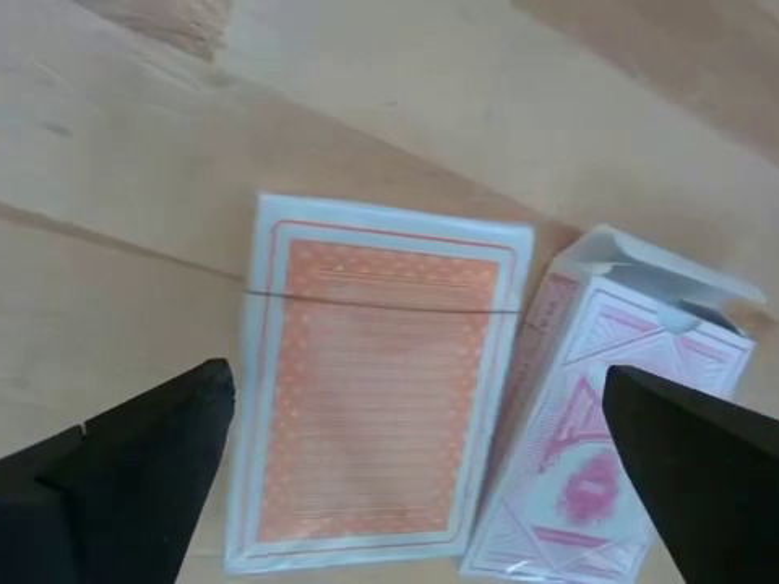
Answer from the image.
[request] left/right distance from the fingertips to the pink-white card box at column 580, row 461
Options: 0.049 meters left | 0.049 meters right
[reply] 0.049 meters right
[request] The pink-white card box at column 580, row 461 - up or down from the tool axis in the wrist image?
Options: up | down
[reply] down
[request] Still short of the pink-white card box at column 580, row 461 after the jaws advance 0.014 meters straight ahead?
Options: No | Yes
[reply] Yes
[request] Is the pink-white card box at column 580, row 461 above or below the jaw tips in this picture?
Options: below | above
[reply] below
